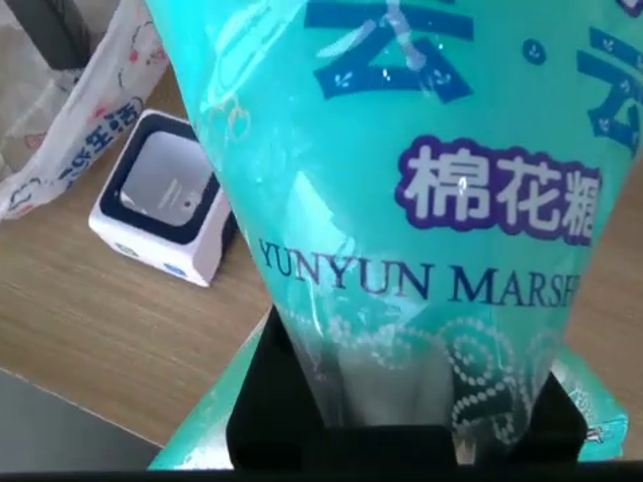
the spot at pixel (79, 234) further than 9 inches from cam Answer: Yes.
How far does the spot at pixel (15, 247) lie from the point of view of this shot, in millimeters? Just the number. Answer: 394
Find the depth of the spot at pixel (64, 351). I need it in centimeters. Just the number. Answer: 36
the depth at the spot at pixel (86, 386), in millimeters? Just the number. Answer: 347
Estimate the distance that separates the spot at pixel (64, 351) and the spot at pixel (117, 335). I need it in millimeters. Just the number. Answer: 43
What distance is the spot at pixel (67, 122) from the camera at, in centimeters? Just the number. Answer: 38
